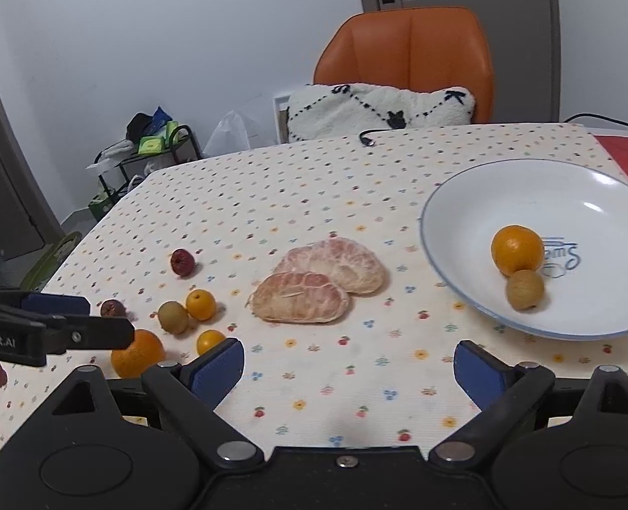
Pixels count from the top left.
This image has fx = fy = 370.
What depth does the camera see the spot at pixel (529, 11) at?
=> 118.0 centimeters
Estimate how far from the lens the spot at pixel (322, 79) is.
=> 90.4 centimeters
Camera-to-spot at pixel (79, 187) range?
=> 231.5 centimeters
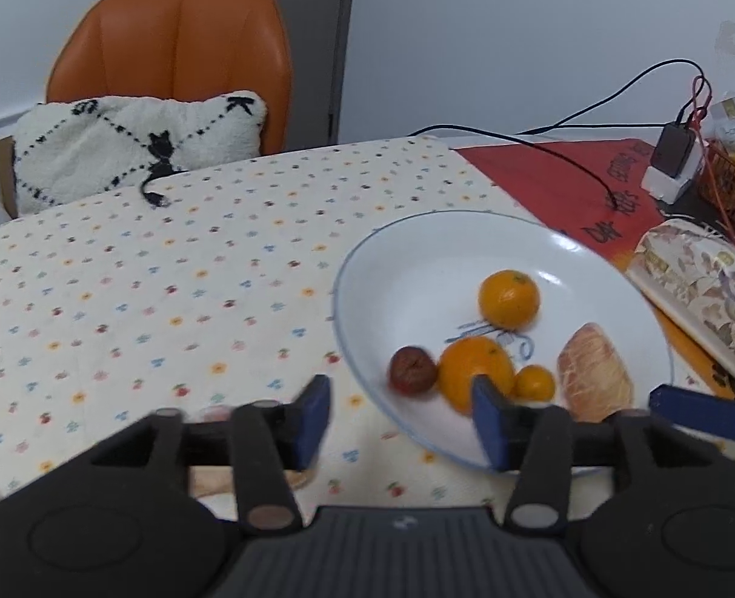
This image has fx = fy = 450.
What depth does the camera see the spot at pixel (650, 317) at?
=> 25.4 centimeters
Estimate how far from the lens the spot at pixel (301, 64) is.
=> 155.4 centimeters
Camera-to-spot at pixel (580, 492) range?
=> 20.5 centimeters
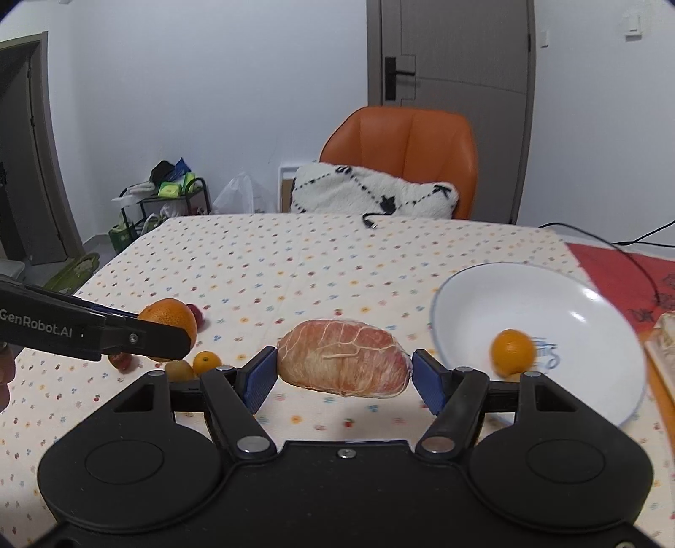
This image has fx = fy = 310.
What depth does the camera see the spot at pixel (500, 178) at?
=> 156.2 centimeters
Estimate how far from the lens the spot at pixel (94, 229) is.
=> 208.5 centimeters
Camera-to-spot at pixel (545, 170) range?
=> 125.9 centimeters
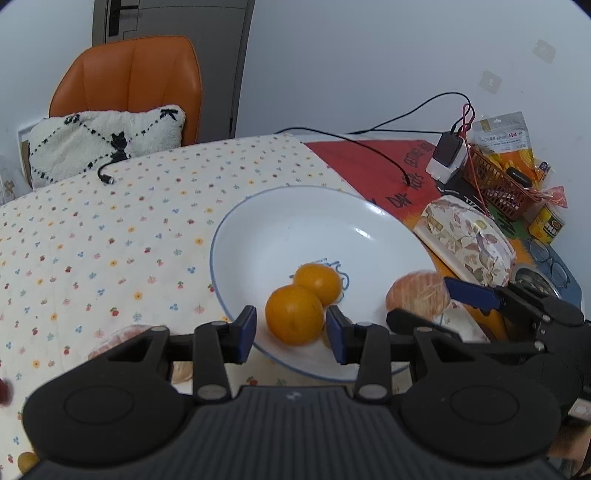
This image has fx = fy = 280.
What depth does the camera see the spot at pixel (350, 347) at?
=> 10.2 centimeters
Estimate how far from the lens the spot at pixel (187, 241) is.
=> 25.8 centimeters
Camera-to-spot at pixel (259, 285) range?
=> 23.4 centimeters
